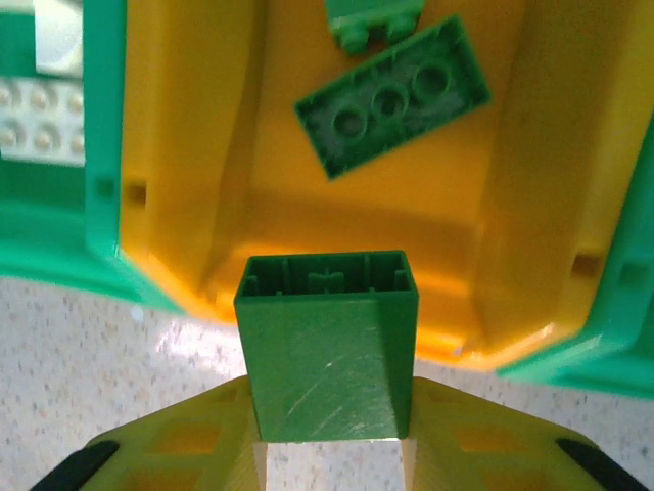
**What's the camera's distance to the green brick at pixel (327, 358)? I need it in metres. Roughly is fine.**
0.07 m

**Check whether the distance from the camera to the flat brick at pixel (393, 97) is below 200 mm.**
yes

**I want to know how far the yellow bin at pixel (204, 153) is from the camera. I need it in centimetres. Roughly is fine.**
13 cm

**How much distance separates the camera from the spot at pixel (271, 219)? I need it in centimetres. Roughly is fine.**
18 cm

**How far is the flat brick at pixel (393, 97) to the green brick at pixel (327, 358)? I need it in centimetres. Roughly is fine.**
10 cm

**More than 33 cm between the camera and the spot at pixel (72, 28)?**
no

